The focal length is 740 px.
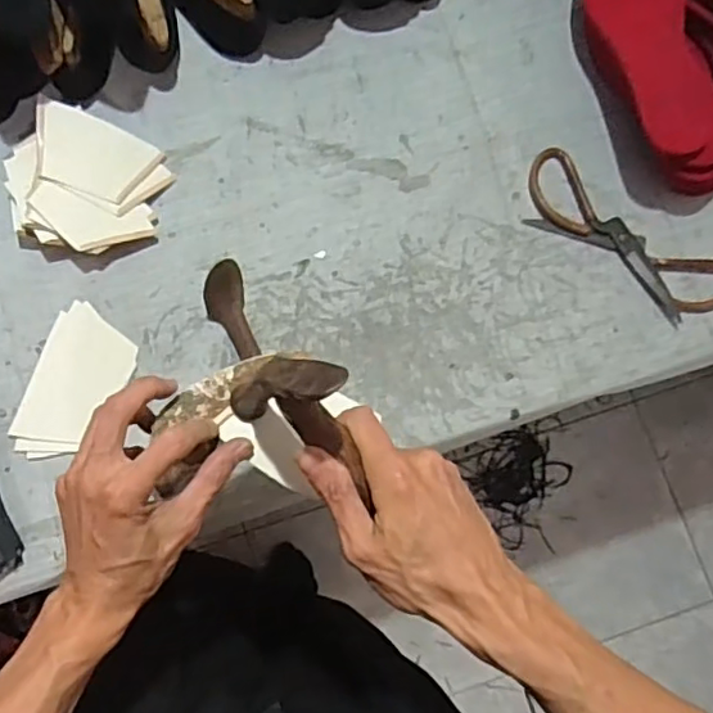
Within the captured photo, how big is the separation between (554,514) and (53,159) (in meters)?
1.090

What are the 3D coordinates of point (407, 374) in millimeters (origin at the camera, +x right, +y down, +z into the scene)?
(42, 19, 700)

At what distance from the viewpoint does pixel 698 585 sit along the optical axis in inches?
56.08

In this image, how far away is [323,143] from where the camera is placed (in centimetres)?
73.9

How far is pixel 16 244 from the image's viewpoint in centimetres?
66.8

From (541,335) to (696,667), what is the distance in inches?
37.29

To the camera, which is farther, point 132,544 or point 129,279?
point 129,279

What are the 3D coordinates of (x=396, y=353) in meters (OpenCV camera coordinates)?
(0.032, 0.000, 0.704)

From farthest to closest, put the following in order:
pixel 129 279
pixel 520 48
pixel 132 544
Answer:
pixel 520 48
pixel 129 279
pixel 132 544

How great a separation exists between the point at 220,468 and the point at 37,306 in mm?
311

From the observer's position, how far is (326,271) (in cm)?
71.3

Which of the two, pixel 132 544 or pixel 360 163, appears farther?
pixel 360 163

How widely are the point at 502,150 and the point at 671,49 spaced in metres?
0.156

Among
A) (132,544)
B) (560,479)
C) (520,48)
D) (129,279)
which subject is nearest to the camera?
(132,544)

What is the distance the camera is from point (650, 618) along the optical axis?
4.488 feet

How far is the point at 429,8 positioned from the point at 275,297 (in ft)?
1.101

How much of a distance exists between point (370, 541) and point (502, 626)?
83 mm

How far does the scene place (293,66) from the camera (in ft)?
2.447

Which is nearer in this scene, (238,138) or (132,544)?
(132,544)

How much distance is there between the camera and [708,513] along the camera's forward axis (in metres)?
1.473

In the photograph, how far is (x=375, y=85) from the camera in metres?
0.757

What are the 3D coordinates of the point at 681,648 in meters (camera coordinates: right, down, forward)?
(0.561, 0.520, 1.372)

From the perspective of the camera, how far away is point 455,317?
2.361ft
